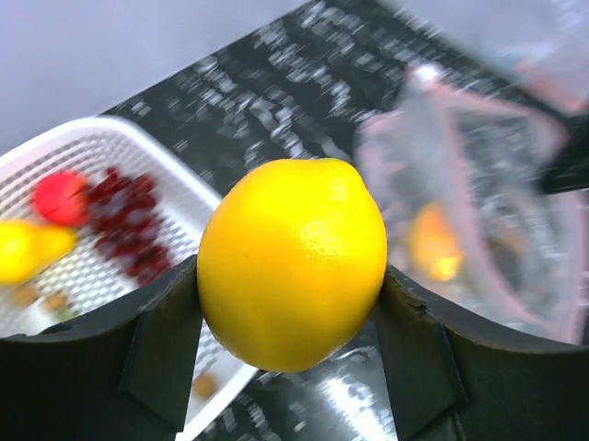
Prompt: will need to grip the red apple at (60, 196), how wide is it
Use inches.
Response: 2.3 in

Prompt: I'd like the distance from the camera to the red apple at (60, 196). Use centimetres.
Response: 41.0 cm

